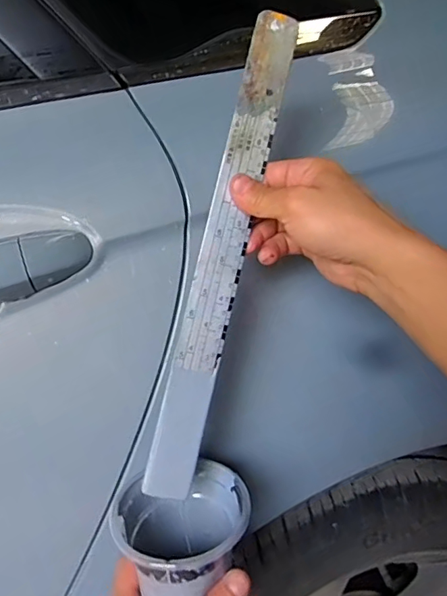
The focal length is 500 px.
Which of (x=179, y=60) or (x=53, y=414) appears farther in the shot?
(x=53, y=414)

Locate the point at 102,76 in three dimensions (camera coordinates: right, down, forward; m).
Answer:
(-0.110, -0.202, 0.432)

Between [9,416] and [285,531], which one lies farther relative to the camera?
[9,416]

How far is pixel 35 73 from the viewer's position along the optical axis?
0.421 metres

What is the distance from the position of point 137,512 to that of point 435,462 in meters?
0.406

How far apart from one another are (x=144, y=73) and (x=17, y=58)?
0.110 m

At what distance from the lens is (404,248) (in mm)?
288

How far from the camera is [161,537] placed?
0.386 meters

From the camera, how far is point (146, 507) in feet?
1.241

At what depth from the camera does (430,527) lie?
22.82 inches

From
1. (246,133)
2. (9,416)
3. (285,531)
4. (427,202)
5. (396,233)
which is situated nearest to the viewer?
(396,233)

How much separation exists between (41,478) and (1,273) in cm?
117.4

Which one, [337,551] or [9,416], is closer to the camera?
[337,551]

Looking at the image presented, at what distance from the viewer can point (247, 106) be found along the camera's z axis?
0.343 metres

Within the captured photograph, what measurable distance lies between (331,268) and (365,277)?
0.026 metres

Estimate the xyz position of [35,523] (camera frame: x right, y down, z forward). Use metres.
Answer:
(-0.492, 0.583, 1.363)

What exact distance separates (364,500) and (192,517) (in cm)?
24.6

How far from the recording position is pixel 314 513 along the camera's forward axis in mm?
554

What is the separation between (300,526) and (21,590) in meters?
1.048

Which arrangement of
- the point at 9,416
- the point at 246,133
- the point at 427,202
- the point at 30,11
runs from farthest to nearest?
the point at 9,416
the point at 427,202
the point at 30,11
the point at 246,133

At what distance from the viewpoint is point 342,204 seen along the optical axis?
0.301m

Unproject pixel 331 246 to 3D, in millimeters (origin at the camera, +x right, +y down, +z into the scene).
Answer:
(68, -33, 309)

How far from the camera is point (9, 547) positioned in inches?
51.93
